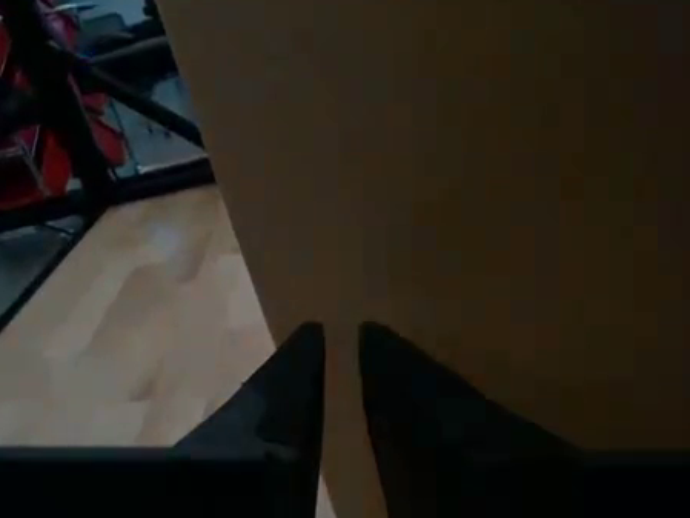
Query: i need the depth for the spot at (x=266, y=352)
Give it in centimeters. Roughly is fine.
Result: 37 centimeters from the camera.
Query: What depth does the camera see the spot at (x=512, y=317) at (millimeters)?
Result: 106 millimeters, roughly.
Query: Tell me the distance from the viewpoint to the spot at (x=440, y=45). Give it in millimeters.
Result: Maybe 92 millimeters.
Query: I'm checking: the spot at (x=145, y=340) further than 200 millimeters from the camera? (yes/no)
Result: Yes
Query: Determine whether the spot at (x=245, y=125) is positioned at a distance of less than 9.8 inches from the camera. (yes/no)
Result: Yes
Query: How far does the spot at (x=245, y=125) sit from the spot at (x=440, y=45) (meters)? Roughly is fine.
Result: Estimated: 0.04 meters.
